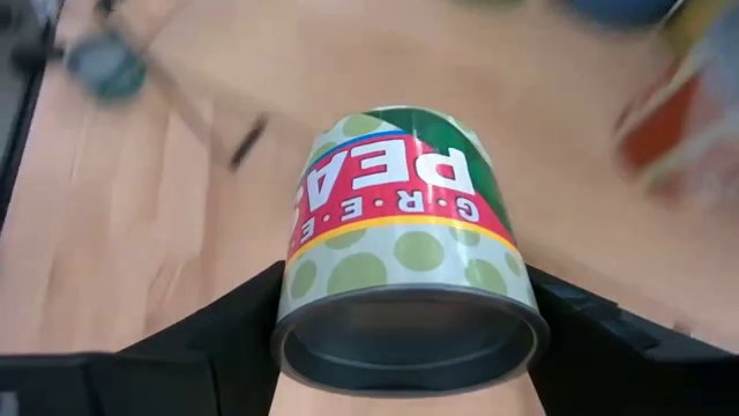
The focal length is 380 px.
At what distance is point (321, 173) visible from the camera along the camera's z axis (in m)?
0.100

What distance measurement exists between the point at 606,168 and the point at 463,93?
78 millimetres

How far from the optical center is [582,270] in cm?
16.3

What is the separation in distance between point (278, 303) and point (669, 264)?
169 mm

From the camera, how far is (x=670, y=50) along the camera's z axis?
0.195m

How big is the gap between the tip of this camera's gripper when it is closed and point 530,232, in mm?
88

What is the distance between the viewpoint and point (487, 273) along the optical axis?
74mm

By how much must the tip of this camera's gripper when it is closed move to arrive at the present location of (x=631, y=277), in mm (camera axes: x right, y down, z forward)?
(104, 11, 51)

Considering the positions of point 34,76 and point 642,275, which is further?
point 34,76

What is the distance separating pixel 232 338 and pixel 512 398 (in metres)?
0.272

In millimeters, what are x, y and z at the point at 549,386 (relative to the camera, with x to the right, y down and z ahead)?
(41, 39, 83)

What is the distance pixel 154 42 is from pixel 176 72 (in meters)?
0.028

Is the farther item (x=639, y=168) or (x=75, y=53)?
(x=75, y=53)

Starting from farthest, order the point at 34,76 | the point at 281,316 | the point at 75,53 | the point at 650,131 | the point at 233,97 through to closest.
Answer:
the point at 34,76 → the point at 75,53 → the point at 233,97 → the point at 650,131 → the point at 281,316

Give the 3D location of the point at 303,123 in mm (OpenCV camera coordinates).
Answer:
(-33, -46, 196)

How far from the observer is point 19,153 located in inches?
14.80

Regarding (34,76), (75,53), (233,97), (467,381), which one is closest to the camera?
(467,381)

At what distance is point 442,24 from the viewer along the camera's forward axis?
0.213 metres

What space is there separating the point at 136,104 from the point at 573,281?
0.425 metres

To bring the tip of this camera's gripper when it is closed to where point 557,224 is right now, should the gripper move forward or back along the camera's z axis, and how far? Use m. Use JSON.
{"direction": "forward", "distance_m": 0.060}

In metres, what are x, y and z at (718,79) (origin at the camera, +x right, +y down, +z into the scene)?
(0.122, -0.045, 0.128)

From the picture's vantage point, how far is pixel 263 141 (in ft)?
1.189

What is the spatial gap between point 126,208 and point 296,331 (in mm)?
327

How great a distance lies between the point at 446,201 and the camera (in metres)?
0.083

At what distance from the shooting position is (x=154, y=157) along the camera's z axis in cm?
36.4

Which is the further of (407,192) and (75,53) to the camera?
(75,53)

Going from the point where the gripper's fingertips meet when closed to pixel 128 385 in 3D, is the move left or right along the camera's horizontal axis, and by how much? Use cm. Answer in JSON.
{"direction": "left", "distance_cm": 3.7}
